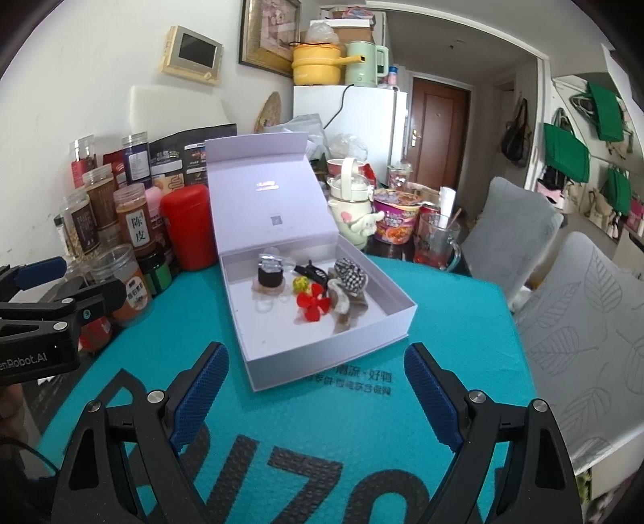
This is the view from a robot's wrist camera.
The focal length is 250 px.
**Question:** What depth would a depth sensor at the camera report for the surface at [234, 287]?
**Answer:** I'd estimate 400 millimetres.

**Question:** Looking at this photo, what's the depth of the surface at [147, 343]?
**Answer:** It's roughly 291 millimetres from the lens.

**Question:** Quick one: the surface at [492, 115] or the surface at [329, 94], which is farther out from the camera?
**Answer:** I'd go with the surface at [492, 115].

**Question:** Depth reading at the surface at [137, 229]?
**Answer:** Close to 321 millimetres.

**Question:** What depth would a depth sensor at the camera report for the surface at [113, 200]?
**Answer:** Maybe 295 millimetres.

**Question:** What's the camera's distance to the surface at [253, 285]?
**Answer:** Close to 402 millimetres.

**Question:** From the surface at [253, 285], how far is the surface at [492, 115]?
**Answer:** Best guess: 3392 millimetres.

